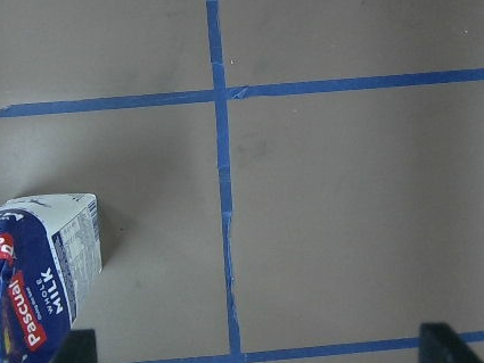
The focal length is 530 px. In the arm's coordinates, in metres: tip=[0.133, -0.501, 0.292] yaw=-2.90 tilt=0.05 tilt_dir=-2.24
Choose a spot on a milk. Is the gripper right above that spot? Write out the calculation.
Milk: pixel (7, 295)
Where the gripper would land: (217, 186)
Error right in the picture ≈ -0.118 m
Error up in the picture ≈ -0.029 m
Picture right, in the arm's axes = (cos(yaw), sin(yaw)) = (cos(-2.90), sin(-2.90)) = (-0.971, -0.239)
Picture up, in the arm's axes = (-sin(yaw), cos(yaw)) = (0.239, -0.971)
Move = error right × picture right + error up × picture up = -0.118 × (-0.971, -0.239) + (-0.029) × (0.239, -0.971) = (0.108, 0.056) m
Goal = tip + move = (0.133, -0.501) + (0.108, 0.056) = (0.241, -0.445) m
Length of the move = √(0.108² + 0.056²) = 0.122 m
Lined up (within 0.02 m)? 0.122 ≥ 0.02, so no
